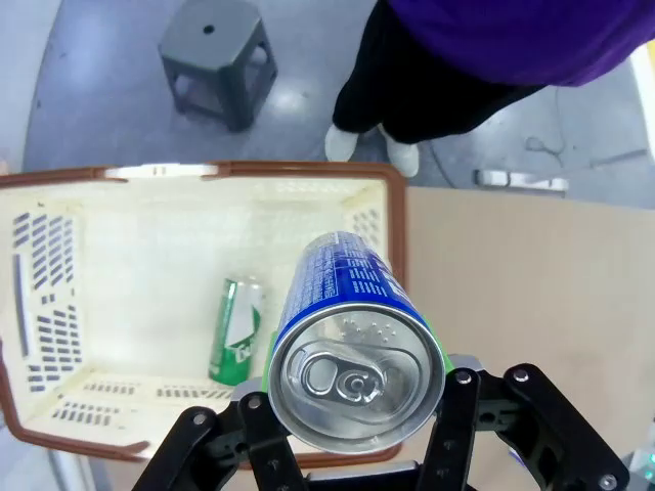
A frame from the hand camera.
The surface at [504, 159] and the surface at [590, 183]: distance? approximately 55.2 centimeters
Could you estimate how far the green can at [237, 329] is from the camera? approximately 41.6 centimeters
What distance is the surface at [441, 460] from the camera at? approximately 7.4 centimeters
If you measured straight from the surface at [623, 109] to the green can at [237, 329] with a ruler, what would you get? approximately 229.8 centimeters
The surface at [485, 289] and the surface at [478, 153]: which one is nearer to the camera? the surface at [485, 289]
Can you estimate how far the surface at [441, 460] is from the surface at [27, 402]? approximately 40.1 centimeters
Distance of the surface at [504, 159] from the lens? approximately 141.8 centimeters
